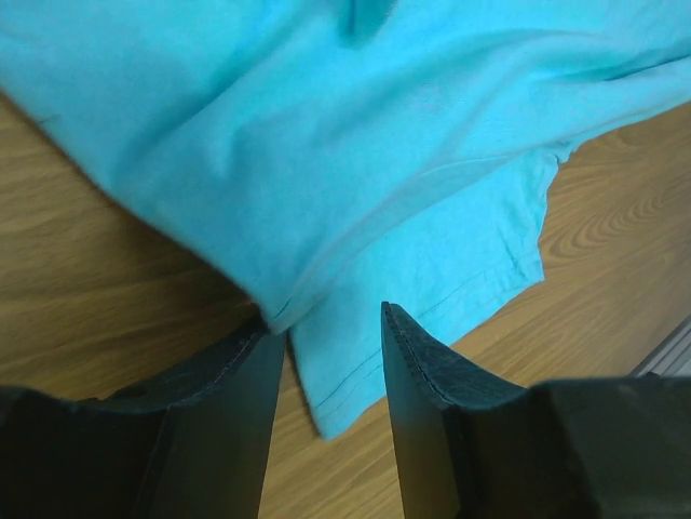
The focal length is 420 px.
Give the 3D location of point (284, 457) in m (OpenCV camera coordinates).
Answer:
(-0.026, 0.077, 0.169)

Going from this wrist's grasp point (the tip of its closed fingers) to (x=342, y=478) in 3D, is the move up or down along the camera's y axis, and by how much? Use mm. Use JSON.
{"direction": "down", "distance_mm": 82}

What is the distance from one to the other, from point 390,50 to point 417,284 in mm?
98

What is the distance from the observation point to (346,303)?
170 millimetres

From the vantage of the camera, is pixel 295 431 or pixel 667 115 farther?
pixel 667 115

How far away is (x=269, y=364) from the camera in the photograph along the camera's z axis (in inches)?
4.55

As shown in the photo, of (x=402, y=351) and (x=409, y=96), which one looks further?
(x=409, y=96)

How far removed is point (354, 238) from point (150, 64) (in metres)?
0.084

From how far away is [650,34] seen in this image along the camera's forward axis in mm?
283

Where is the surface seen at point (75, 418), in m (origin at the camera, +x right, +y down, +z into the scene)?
(-0.026, 0.015, 0.040)

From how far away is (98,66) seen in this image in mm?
99

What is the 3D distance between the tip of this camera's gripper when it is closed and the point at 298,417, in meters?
0.051

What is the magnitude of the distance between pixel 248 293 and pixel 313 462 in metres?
0.089

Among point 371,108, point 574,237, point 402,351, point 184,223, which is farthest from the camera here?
point 574,237

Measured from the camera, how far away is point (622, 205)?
33.4cm

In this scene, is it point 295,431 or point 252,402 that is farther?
point 295,431

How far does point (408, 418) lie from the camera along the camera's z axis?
0.257ft

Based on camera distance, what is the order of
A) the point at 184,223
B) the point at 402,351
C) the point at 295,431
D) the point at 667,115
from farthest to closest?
the point at 667,115 > the point at 295,431 > the point at 184,223 > the point at 402,351

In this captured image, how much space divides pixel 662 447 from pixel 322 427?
0.158 meters

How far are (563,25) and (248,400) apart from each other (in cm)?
23.9

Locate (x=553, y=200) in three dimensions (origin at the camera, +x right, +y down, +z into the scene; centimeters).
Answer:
(12.7, -4.0, 26.0)

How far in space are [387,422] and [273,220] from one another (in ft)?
0.403

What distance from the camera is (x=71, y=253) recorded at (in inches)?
4.26

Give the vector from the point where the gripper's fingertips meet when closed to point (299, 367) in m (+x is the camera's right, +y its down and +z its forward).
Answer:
(-0.013, 0.022, 0.012)

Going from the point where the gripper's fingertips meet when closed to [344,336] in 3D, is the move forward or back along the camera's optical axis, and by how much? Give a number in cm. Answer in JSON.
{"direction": "forward", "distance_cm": 2.4}

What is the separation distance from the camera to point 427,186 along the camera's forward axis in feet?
0.566

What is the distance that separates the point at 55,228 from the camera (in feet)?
0.344
